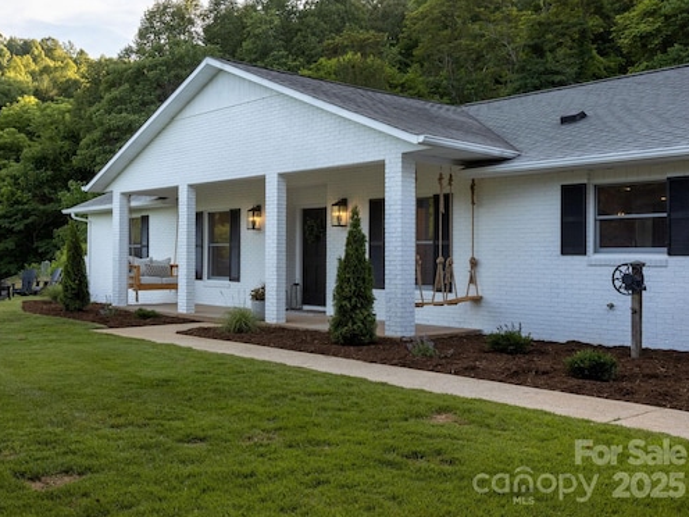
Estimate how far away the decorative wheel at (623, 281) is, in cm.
898.4
